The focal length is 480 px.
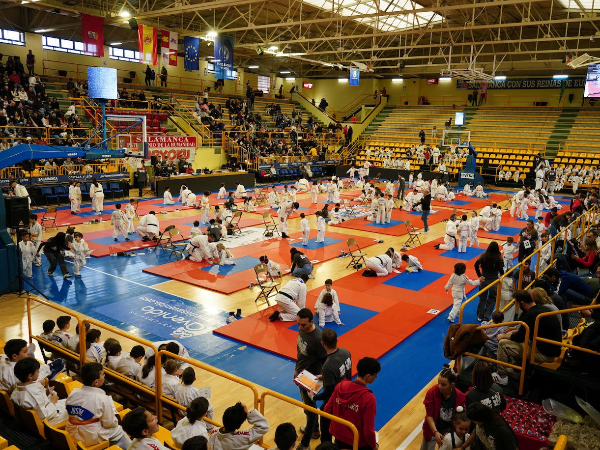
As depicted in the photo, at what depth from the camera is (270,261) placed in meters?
13.8

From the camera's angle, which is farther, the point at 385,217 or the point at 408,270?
the point at 385,217

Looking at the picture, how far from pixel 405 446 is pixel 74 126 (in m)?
27.0

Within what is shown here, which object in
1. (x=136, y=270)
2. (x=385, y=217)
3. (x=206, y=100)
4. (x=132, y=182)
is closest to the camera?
(x=136, y=270)

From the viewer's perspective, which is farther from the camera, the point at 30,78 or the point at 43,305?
the point at 30,78

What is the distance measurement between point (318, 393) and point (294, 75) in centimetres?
4818

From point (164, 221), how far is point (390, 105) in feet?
116

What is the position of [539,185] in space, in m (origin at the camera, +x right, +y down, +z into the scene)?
(16.31, -2.66, 32.61)

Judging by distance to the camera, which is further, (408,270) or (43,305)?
(408,270)

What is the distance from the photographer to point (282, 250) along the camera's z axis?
17.2 metres

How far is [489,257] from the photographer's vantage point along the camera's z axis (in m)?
10.8

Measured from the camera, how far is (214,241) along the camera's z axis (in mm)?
15613

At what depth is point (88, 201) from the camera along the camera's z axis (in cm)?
2567

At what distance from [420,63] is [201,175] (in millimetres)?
25378

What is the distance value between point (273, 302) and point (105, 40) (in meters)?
30.3

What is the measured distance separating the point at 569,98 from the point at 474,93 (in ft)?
26.4

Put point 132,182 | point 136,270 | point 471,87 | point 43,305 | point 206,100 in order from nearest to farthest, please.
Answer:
point 43,305
point 136,270
point 132,182
point 206,100
point 471,87

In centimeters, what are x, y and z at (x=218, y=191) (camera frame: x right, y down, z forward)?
(-524, -216, 3091)

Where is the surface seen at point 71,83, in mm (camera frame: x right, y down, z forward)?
(-14582, -9035, 30863)

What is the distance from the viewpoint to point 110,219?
71.2ft

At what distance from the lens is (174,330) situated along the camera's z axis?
10456 mm

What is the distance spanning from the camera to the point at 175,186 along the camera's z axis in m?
28.4

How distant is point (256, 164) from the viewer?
34.9m
